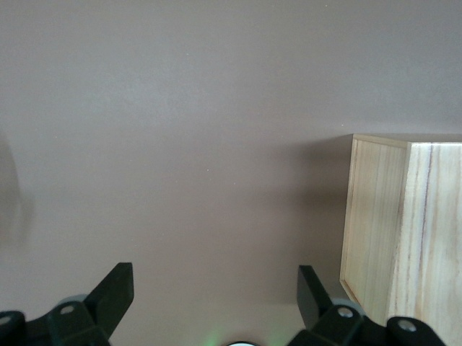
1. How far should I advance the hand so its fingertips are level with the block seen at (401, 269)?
24.9cm
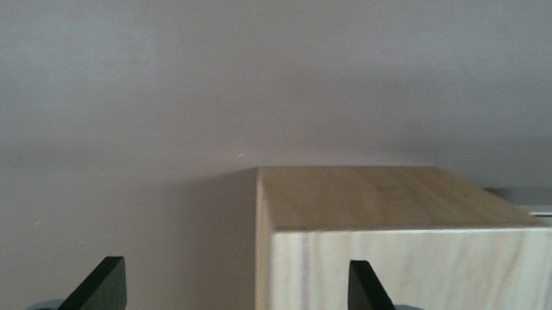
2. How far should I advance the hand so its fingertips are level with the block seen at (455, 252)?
17.2cm
